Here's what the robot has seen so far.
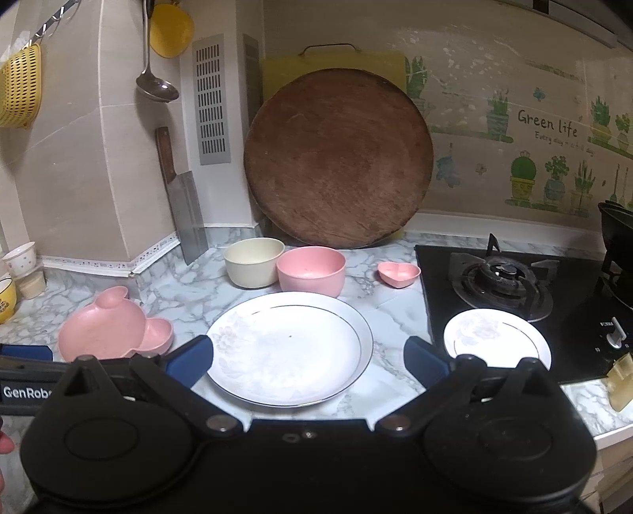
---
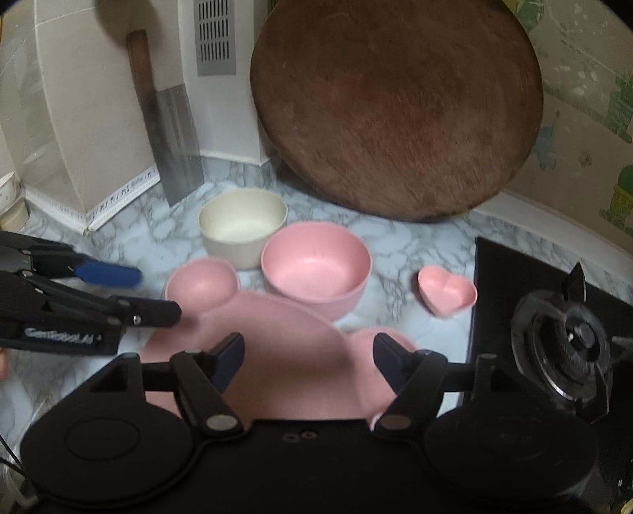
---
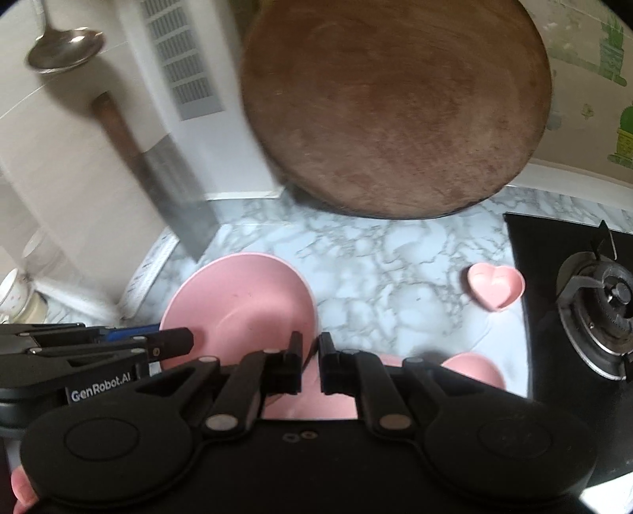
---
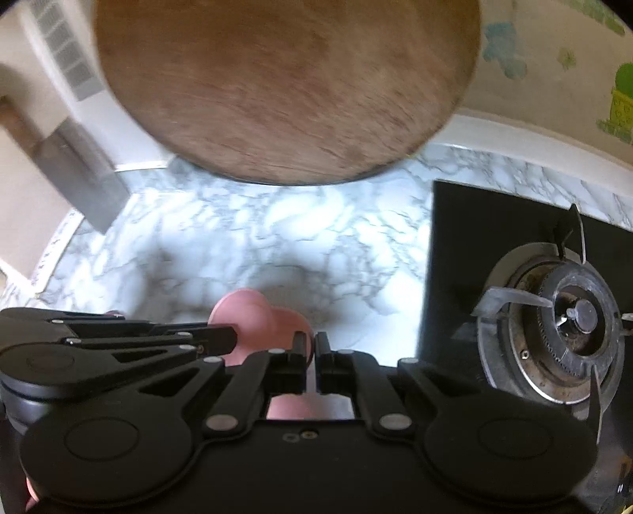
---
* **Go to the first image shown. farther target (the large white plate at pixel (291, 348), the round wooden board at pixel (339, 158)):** The round wooden board.
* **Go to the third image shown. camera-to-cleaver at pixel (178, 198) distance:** 40.3 cm.
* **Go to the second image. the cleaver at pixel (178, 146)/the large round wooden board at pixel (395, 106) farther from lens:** The cleaver.
